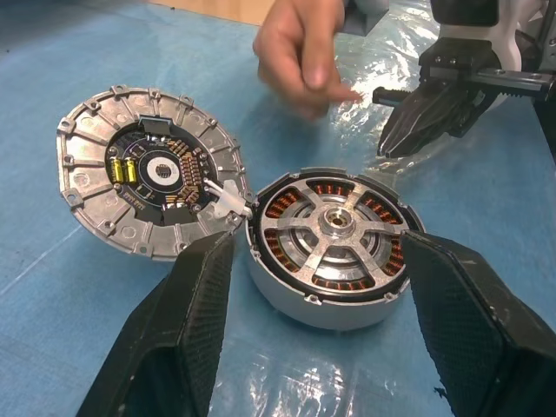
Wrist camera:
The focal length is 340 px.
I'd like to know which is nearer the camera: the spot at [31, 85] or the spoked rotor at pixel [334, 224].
Comparing how far the spot at [31, 85] and the spoked rotor at pixel [334, 224] are from the camera, the nearer is the spoked rotor at pixel [334, 224].

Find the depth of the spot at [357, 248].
The depth of the spot at [357, 248] is 6.6 inches.

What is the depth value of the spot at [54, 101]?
Looking through the camera, the spot at [54, 101] is about 11.9 inches away.

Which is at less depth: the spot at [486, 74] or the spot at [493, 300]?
Comparing the spot at [486, 74] with the spot at [493, 300], the nearer to the camera is the spot at [493, 300].

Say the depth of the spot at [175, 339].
Measured from the camera, the spot at [175, 339] is 2.4 inches away.

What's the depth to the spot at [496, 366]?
The spot at [496, 366] sits 2.4 inches from the camera.

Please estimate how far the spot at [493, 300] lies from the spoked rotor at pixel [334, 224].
Measured point to point, the spot at [493, 300] and the spoked rotor at pixel [334, 224] are 4.6 inches apart.

